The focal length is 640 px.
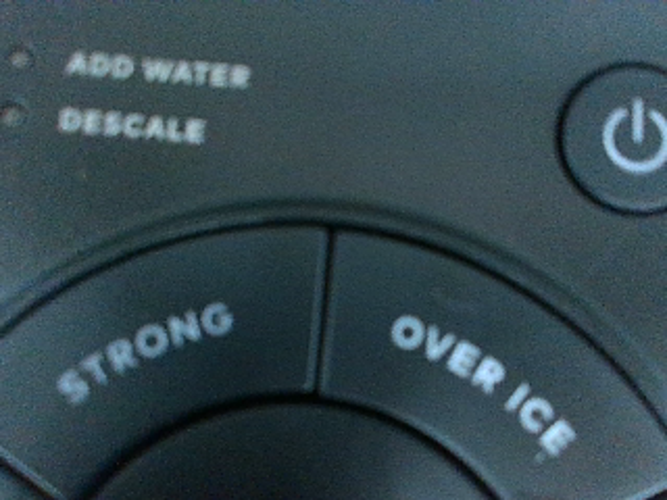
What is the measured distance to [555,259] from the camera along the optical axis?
0.050 metres

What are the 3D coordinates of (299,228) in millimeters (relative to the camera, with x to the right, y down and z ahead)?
(-4, -2, 50)

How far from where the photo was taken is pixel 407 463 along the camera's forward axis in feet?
0.158

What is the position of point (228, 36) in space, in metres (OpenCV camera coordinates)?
(-0.009, -0.017, 0.052)

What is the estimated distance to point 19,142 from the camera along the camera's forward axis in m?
0.052

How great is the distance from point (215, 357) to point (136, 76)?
2.4 cm

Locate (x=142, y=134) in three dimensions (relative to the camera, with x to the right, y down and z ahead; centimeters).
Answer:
(-1.6, -0.9, 5.2)

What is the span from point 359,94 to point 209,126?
12 millimetres

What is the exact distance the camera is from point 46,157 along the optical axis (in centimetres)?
5.1

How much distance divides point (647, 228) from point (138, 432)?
4.2cm

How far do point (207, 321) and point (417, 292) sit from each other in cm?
1.6

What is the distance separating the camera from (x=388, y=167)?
0.051 m

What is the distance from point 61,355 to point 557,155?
42mm

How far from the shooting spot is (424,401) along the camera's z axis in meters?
0.048

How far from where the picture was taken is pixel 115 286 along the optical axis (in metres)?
0.049

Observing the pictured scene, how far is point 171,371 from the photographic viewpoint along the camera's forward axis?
48 millimetres

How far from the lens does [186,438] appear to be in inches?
1.89

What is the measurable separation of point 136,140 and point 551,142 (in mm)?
33
